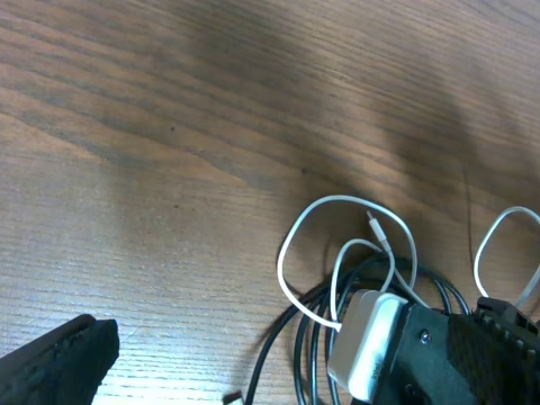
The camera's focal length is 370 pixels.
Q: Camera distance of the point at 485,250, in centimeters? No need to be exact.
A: 30cm
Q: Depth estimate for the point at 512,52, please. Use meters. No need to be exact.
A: 0.33m
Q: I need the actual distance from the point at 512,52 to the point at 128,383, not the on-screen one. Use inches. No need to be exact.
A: 16in
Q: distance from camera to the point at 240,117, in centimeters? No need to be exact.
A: 24cm
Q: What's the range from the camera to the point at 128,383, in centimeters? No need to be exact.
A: 21cm
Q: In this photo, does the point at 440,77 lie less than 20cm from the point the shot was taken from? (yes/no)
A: no
